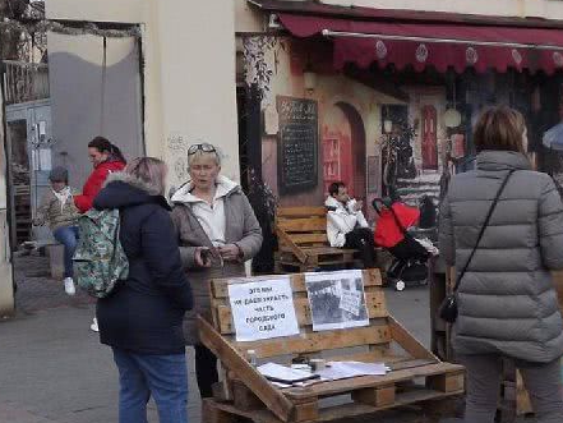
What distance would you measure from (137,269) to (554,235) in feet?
6.28

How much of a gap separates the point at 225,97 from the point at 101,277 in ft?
24.5

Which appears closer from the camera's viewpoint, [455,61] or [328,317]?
[328,317]

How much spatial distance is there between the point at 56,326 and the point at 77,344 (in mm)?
955

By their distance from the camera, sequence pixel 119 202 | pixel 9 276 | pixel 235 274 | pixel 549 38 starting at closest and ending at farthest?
1. pixel 119 202
2. pixel 235 274
3. pixel 9 276
4. pixel 549 38

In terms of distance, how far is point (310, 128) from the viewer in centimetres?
1386

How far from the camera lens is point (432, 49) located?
1374cm

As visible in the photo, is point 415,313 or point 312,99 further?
point 312,99

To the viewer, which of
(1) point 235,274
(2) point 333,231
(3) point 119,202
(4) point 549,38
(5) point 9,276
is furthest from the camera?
(4) point 549,38

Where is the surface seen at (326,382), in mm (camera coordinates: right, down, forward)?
(229, 883, 5547)

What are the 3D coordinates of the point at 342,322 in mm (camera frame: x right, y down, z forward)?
(349, 636, 6164)

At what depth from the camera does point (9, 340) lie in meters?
9.38

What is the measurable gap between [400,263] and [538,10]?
6139mm

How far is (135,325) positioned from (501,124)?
6.34 ft

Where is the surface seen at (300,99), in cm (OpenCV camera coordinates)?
(24, -143, 1369)

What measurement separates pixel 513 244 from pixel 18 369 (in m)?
4.68

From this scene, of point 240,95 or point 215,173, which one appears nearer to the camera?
point 215,173

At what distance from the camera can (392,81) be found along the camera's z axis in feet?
48.9

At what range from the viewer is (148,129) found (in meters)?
11.9

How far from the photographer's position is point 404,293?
1267 cm

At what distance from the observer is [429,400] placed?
590 centimetres

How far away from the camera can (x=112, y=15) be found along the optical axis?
12.2 metres

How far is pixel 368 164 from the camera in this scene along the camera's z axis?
14.6 m
